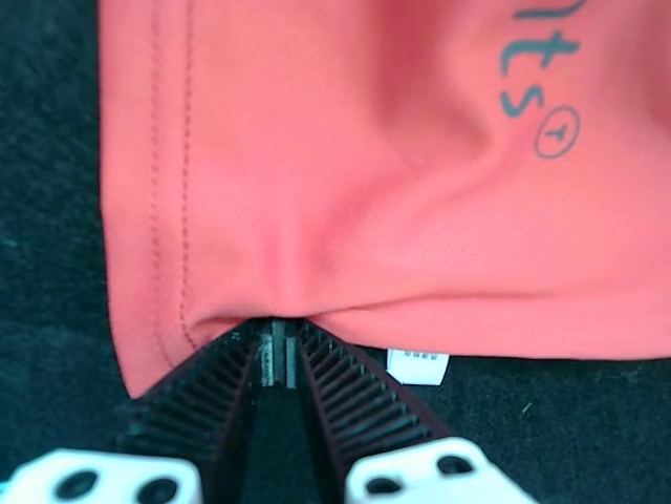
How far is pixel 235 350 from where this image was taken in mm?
109

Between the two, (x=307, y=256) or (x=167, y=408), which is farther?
(x=307, y=256)

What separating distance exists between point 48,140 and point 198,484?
9.5 centimetres

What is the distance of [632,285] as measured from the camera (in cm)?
14.0

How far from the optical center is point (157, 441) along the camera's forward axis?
0.08m

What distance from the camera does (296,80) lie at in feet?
0.37

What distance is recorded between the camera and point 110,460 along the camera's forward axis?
0.237ft

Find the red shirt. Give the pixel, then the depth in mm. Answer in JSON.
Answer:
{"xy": [367, 189], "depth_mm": 120}

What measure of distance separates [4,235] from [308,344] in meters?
0.09

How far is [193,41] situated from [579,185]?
10.4 centimetres

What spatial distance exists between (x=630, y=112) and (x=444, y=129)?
52mm

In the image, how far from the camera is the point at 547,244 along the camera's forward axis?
0.13 m

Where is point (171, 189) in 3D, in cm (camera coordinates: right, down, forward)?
(-3.9, -1.4, 11.2)

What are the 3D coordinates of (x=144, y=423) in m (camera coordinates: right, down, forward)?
(-0.033, 0.030, 0.082)

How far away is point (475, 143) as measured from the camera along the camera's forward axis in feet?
0.39

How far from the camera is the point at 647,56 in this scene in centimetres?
12.1

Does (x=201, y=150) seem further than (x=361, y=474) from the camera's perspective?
Yes

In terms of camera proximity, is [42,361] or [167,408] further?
[42,361]
